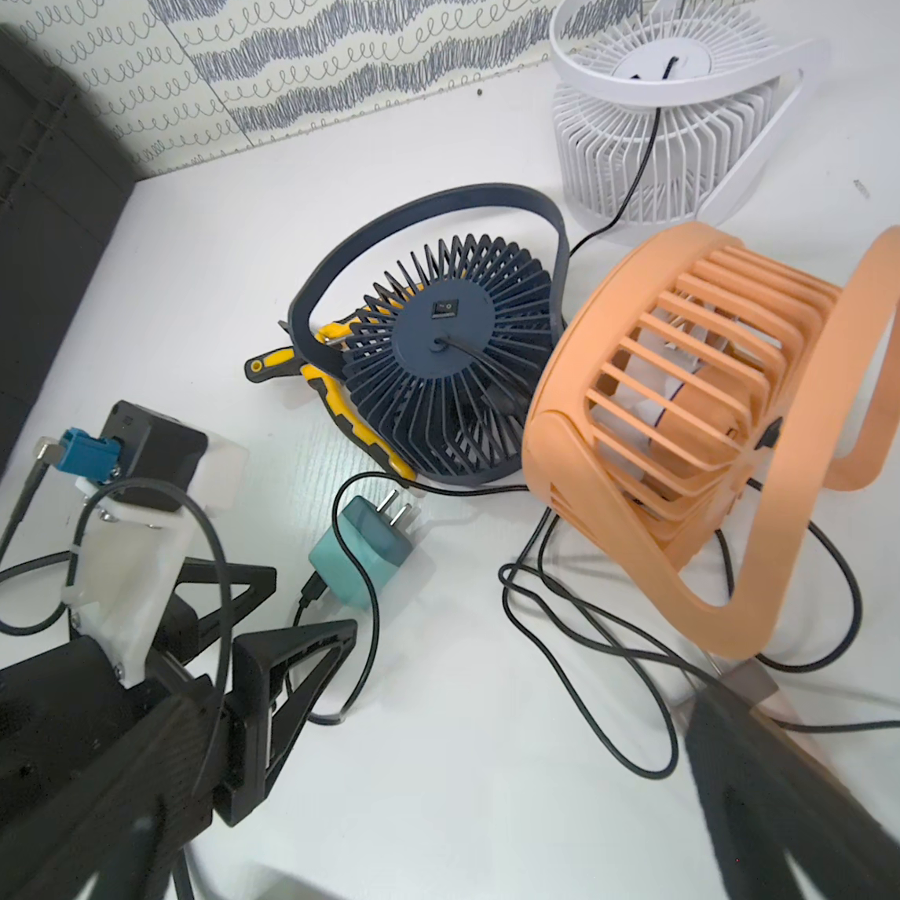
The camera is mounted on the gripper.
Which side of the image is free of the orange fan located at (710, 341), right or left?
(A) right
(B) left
B
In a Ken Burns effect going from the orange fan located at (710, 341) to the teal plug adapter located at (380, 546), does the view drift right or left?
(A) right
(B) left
B
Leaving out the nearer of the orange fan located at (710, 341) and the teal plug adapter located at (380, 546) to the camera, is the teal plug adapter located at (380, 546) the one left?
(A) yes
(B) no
A
